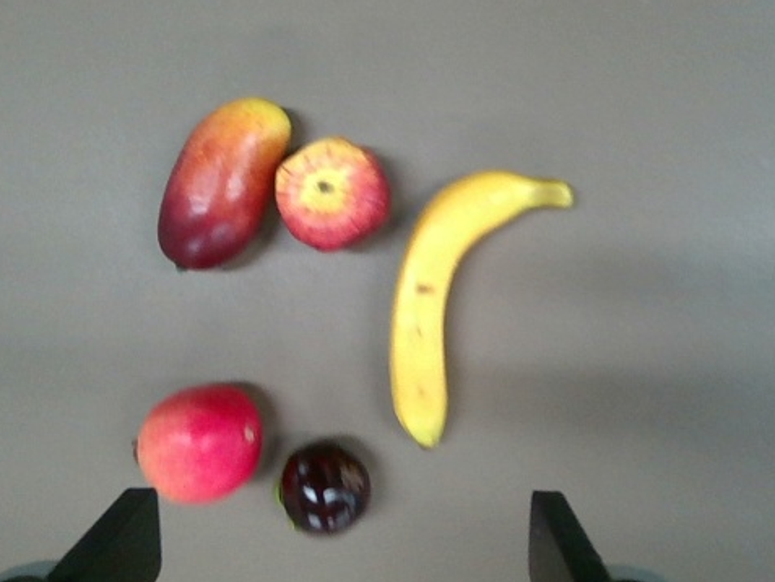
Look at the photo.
Query: Using the camera axes x forward, y left, z up, what are the x, y, z coordinates of the apple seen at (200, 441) in mm?
Result: [390, 114, -96]
Query: x, y, z in mm of the banana relative to the camera (x forward, y left, z up)?
Result: [391, -59, 52]
